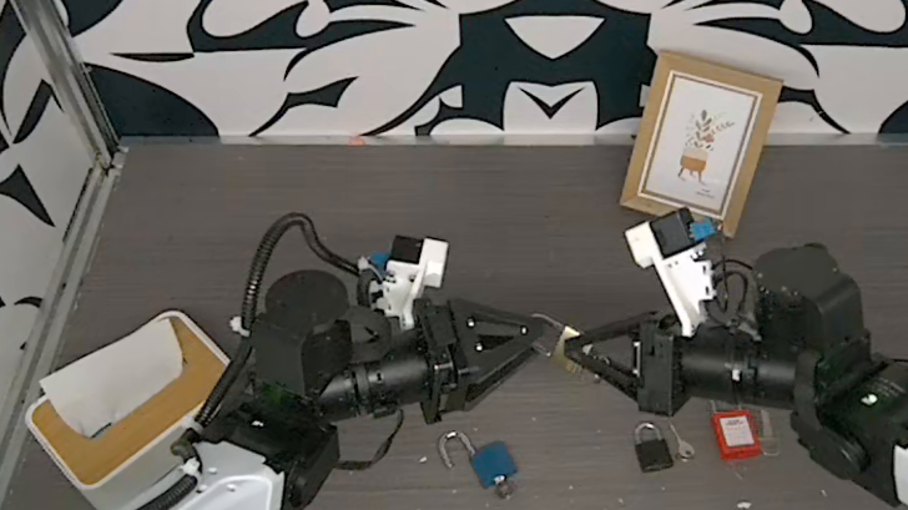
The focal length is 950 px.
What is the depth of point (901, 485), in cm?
59.4
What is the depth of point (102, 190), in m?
1.24
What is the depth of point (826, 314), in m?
0.61
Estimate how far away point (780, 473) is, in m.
0.95
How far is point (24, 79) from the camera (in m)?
1.10
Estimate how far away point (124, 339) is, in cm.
93.2
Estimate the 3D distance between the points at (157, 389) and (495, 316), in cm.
40.0
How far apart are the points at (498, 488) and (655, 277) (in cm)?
33.3
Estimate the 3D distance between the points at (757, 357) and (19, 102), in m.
0.89
